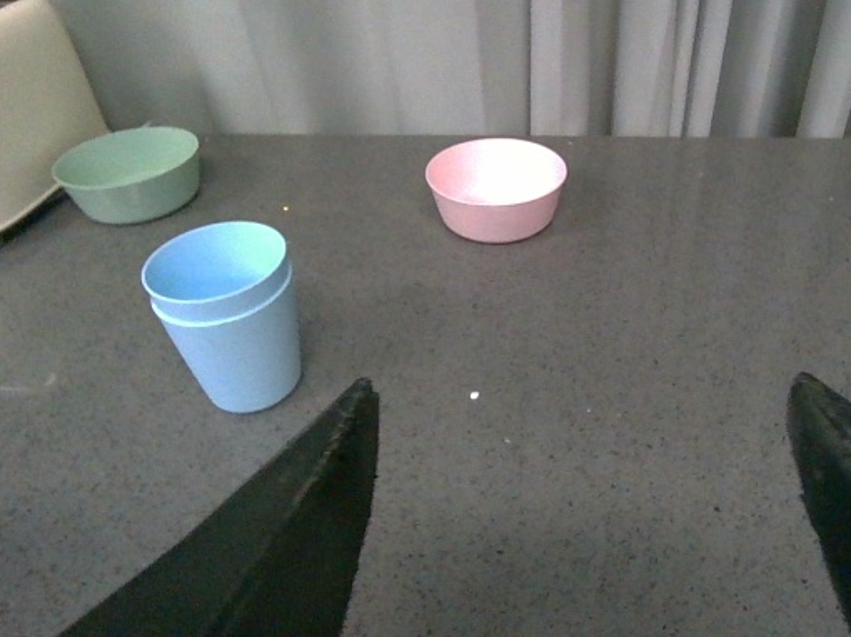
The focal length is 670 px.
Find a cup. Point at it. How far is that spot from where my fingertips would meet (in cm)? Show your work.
Where the fingertips would meet: pixel (578, 394), depth ≈ 10.0 cm
Cup: pixel (231, 361), depth ≈ 37.6 cm
Forward = object depth − fingertip depth = 37.6 − 10.0 = 27.6 cm
Right of the fingertips ≈ -17.6 cm
Down from the fingertips ≈ 4.4 cm
Straight-line distance = √(forward² + right² + down²) = √(27.6² + (-17.6)² + 4.4²) = 33.0 cm
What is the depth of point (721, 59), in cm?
67.7
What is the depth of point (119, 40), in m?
0.721
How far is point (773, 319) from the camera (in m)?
0.479
